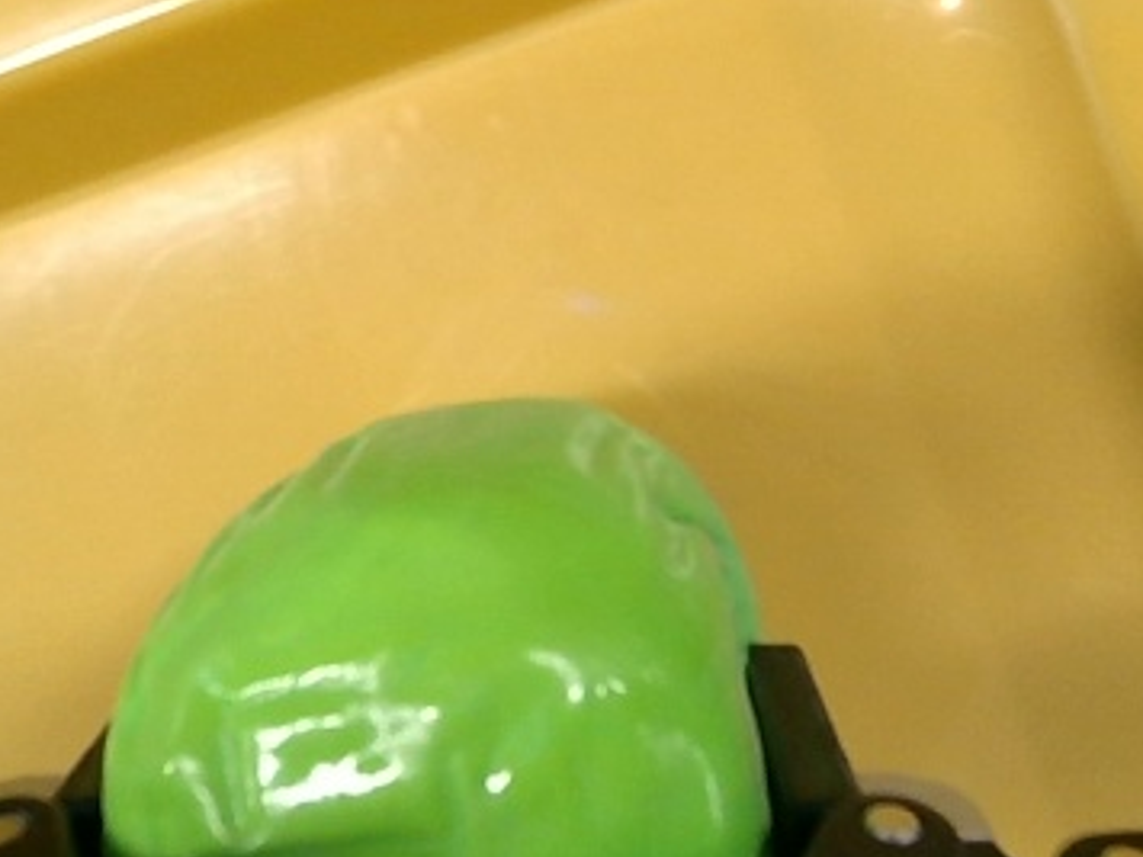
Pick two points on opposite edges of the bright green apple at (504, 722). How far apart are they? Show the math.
Real span ≈ 5.9 cm
Opposite edges: (110, 722), (756, 722)
Span in the image = 756 - 110 = 646 px
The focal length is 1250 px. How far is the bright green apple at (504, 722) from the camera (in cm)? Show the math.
Distance = focal length · real span / span in the image = 1250 · 5.9 / 646 = 11.4 cm
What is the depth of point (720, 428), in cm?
18.4
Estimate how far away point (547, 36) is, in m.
0.18
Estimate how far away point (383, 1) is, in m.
0.16
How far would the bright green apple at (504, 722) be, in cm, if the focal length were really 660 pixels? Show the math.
Distance = focal length · real span / span in the image = 660 · 5.9 / 646 = 6.0 cm
